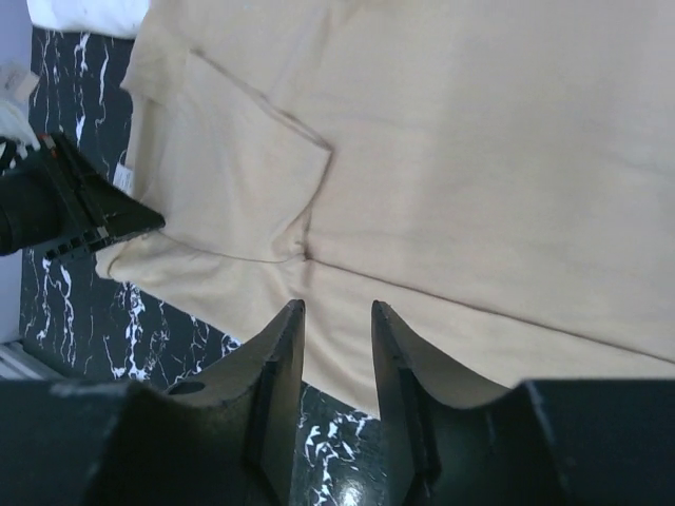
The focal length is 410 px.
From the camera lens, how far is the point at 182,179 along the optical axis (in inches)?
16.09

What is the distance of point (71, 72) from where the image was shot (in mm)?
478

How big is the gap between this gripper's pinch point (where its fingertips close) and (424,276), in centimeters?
16.7

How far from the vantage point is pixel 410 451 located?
0.224 ft

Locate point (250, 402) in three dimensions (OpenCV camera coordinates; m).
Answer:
(-0.015, 0.023, 0.067)

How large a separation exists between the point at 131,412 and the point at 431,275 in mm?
280

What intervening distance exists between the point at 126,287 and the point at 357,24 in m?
0.364

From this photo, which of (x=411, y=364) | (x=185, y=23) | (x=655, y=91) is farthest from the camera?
(x=185, y=23)

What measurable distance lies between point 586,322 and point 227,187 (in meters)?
0.307

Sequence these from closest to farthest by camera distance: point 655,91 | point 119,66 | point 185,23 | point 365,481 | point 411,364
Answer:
point 411,364
point 655,91
point 365,481
point 185,23
point 119,66

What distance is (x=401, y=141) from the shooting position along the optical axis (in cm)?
30.4

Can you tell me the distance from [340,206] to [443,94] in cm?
11.2

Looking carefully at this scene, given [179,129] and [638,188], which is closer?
[638,188]

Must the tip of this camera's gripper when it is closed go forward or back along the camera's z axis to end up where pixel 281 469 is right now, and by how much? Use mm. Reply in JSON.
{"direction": "back", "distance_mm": 57}

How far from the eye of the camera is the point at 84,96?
47.0cm

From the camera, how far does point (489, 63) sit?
0.892 ft

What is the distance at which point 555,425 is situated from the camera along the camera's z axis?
3.2 centimetres

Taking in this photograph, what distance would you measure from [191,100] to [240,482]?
40.1cm

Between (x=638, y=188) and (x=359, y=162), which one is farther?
(x=359, y=162)

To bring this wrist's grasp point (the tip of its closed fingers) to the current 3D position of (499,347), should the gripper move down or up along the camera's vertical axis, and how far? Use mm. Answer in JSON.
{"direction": "down", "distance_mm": 42}

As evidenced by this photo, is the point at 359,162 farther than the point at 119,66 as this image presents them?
No

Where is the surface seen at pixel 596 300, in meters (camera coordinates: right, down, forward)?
(0.158, 0.027, 0.254)

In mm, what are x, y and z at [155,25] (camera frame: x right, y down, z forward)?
(-174, -217, 382)

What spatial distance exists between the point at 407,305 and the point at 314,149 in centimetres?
14.6

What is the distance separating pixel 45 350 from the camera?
1.812ft

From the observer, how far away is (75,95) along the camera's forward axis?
0.478 m

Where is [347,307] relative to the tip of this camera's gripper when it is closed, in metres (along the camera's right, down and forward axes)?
(0.006, 0.021, 0.186)
